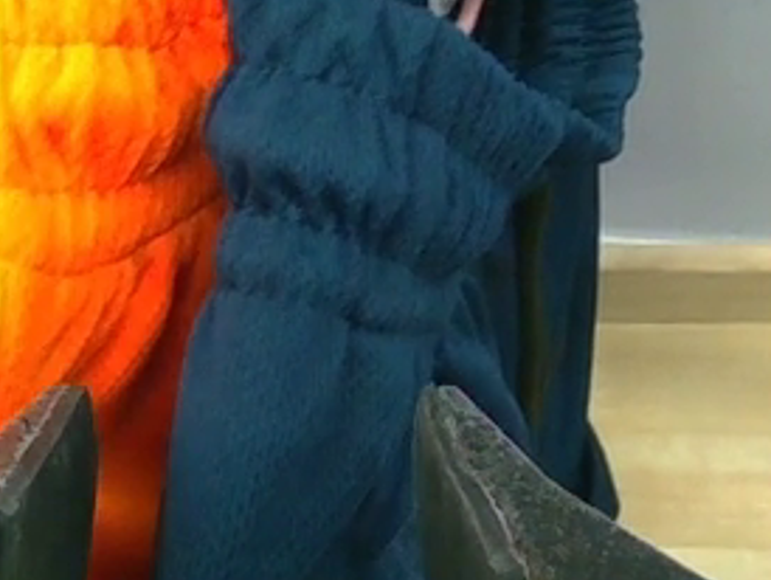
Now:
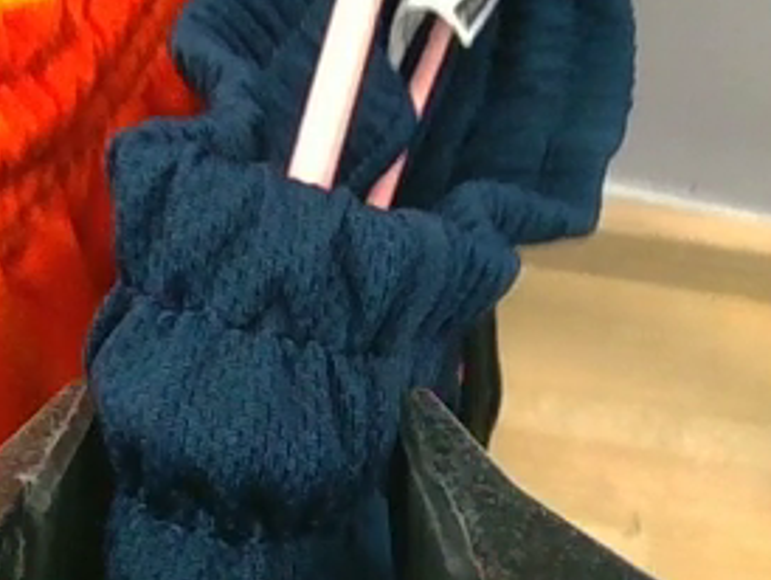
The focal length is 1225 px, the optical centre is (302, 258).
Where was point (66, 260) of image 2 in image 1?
hidden
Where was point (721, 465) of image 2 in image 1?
out of view
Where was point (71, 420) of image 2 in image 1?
moved
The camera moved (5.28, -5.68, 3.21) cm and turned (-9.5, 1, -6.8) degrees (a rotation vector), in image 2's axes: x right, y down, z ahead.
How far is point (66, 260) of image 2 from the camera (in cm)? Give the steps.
Match in image 1: hidden, so can't triangulate
Depth ≈ 20.1 cm
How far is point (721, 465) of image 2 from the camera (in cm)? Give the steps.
Match in image 1: out of view, so can't triangulate
Depth ≈ 54.9 cm
